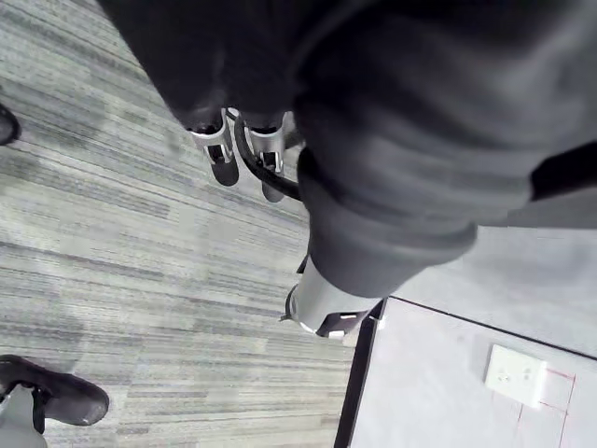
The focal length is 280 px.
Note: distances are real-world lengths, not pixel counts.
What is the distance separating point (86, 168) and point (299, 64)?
0.562 metres

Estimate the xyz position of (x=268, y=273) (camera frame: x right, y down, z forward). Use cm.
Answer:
(-9.3, 9.8, 67.7)

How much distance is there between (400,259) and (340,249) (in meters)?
0.016

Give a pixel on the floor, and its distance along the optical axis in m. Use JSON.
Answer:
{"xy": [113, 243], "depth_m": 0.507}

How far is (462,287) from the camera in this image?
63.8 centimetres

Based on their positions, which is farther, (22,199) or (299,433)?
(299,433)

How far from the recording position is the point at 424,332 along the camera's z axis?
686mm

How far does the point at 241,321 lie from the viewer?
0.660 meters

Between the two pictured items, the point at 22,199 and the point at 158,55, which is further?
the point at 22,199

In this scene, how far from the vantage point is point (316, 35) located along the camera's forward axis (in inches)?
1.87

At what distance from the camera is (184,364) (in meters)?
0.606

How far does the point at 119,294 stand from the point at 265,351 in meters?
0.356

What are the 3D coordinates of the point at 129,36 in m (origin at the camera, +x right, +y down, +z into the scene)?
(-0.042, -0.047, 0.066)

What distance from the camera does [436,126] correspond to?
47 mm

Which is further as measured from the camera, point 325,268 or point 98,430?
point 98,430

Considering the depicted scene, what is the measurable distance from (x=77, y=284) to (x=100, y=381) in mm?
196

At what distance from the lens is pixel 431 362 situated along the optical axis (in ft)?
2.144

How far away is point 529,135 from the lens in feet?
0.138
